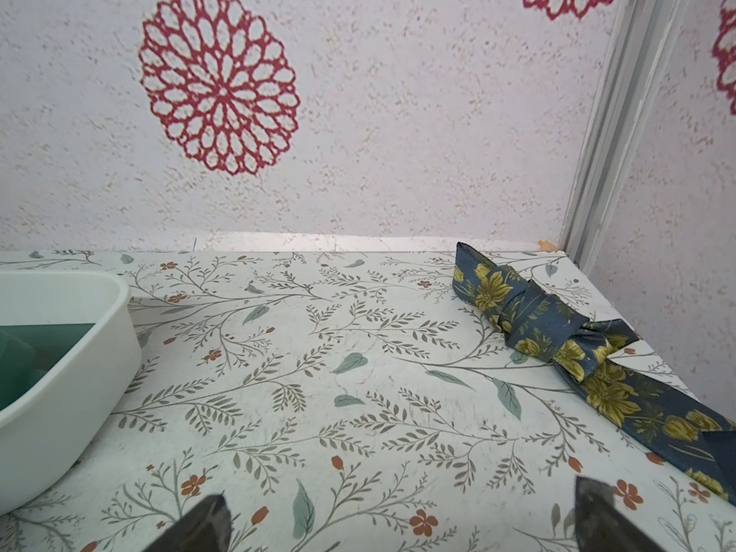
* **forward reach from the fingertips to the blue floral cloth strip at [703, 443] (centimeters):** 12
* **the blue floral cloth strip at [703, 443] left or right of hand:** right
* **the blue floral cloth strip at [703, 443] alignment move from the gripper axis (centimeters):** right: 20; down: 9
